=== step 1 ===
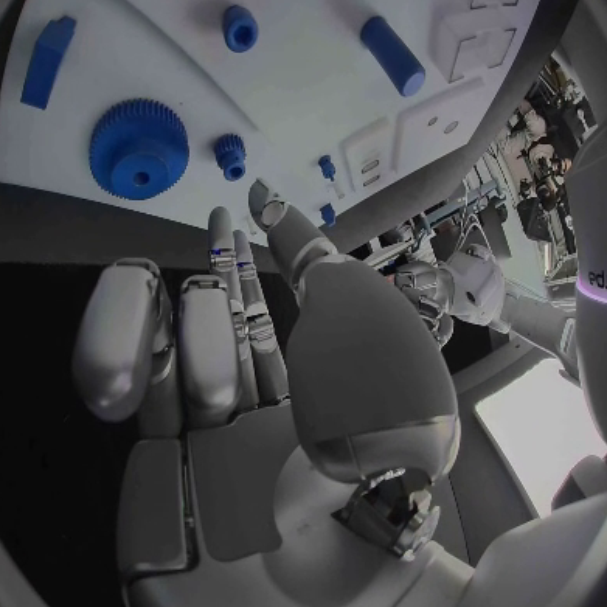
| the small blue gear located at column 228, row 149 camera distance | 10.9 cm |
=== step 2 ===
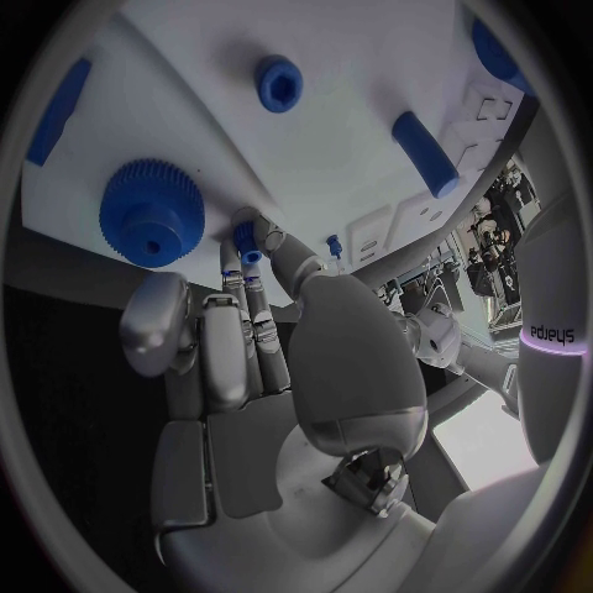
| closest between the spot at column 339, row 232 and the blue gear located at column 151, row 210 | the blue gear located at column 151, row 210 |
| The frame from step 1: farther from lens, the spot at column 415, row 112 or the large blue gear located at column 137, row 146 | the spot at column 415, row 112 |
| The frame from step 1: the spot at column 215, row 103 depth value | 9.0 cm |
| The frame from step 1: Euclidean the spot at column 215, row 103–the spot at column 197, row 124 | 1.6 cm |
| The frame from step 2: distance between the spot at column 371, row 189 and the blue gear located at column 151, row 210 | 15.3 cm |
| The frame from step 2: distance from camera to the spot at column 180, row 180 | 5.9 cm |
